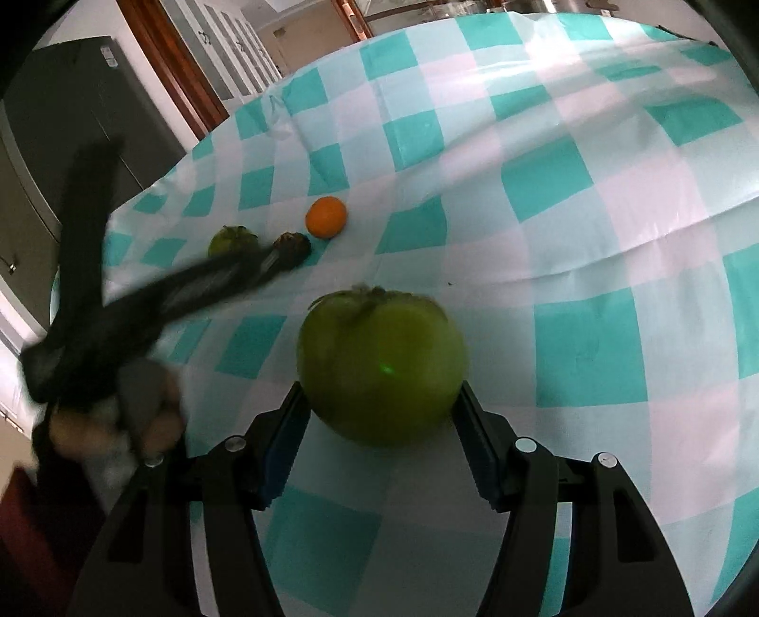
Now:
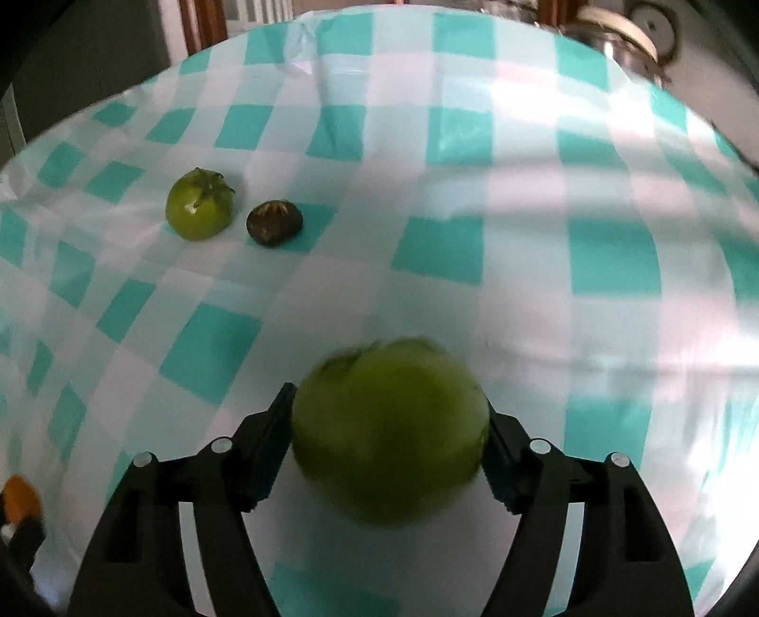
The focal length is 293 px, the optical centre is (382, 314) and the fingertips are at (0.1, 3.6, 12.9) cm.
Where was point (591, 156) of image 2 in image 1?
[524, 103]
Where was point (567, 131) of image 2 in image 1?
[497, 93]
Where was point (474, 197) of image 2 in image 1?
[436, 180]
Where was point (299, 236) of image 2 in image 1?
[311, 254]
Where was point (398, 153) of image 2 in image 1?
[374, 171]
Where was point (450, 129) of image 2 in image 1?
[405, 136]
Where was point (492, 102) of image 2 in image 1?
[430, 100]
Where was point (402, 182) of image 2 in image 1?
[382, 191]
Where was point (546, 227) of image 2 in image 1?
[491, 177]
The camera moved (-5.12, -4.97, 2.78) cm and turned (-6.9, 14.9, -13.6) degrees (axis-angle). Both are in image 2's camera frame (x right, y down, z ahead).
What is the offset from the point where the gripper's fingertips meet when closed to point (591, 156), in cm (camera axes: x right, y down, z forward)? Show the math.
In image 1: (524, 103)
Lens distortion: too large to triangulate
Depth by eye ≈ 16.4 cm
Right of the camera ≈ 16.9 cm
Down from the camera ≈ -12.7 cm
From the fingertips = (right, down, depth) - fingertips = (16.9, -12.7, 16.4) - (0.1, 3.6, 12.9) = (16.8, -16.3, 3.5) cm
Between the fingers? no
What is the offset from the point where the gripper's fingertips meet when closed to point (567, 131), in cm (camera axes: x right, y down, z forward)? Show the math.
In image 1: (497, 93)
Lens distortion: too large to triangulate
Depth by eye ≈ 17.8 cm
Right of the camera ≈ 16.0 cm
Down from the camera ≈ -15.9 cm
From the fingertips = (right, down, depth) - fingertips = (16.0, -15.9, 17.8) - (0.1, 3.6, 12.9) = (15.9, -19.5, 4.9) cm
Between the fingers? no
